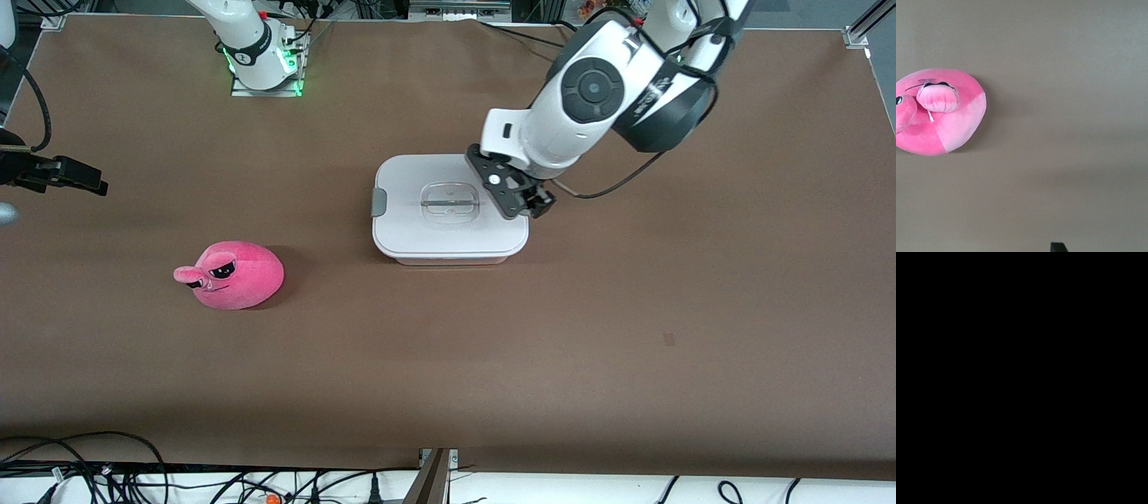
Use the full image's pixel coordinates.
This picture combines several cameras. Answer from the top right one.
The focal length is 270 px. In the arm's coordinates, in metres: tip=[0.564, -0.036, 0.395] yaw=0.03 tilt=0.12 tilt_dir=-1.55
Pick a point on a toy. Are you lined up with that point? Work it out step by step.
Toy: pixel (932, 119)
Spot straight below the gripper: (985, 135)
Gap right in the image ≈ -0.071 m
Gap up in the image ≈ 0.051 m
Image right, in the arm's axes = (cos(yaw), sin(yaw)) = (cos(0.03), sin(0.03)) = (1.000, 0.030)
Image up, in the arm's axes = (-sin(yaw), cos(yaw)) = (-0.030, 1.000)
Move = gap right × image right + gap up × image up = -0.071 × (1.000, 0.030) + 0.051 × (-0.030, 1.000) = (-0.073, 0.049) m
Goal = tip + move = (0.564, -0.036) + (-0.073, 0.049) = (0.491, 0.013) m
Length of the move = √((-0.073)² + 0.049²) = 0.088 m
Lined up (within 0.02 m)? 0.088 ≥ 0.02, so no
